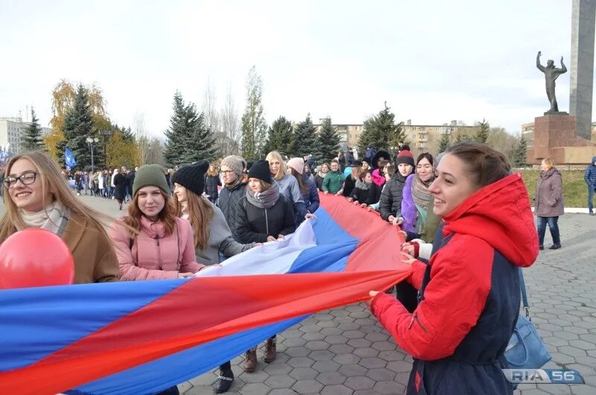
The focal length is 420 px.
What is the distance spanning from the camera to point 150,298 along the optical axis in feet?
6.54

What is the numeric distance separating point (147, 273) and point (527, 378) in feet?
7.98

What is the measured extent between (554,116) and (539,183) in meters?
14.4

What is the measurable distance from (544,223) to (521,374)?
8.65 meters

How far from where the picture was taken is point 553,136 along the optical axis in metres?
21.6

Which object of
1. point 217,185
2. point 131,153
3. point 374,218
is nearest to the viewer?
point 374,218

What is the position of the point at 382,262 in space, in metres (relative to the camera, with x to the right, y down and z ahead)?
(0.62, 0.48, 3.10)

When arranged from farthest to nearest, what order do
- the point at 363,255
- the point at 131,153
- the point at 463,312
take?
the point at 131,153
the point at 363,255
the point at 463,312

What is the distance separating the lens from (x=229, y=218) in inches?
216

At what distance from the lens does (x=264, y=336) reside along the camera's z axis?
2320 mm

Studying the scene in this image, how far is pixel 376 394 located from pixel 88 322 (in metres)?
2.77

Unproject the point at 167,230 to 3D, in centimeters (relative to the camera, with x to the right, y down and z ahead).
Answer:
(-97, 25, 312)

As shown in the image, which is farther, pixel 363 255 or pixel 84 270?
pixel 363 255

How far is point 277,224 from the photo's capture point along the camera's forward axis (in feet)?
15.5

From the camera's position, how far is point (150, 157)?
5381 centimetres

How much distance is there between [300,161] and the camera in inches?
298

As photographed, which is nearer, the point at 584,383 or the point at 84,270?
the point at 84,270

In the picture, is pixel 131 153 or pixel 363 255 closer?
pixel 363 255

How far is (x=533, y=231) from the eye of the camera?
5.63ft

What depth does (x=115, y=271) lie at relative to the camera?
2369mm

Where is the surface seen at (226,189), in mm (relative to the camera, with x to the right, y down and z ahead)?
(-963, -105, 5645)

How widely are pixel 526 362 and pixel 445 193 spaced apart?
1125 millimetres

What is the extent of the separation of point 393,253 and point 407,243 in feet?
0.62
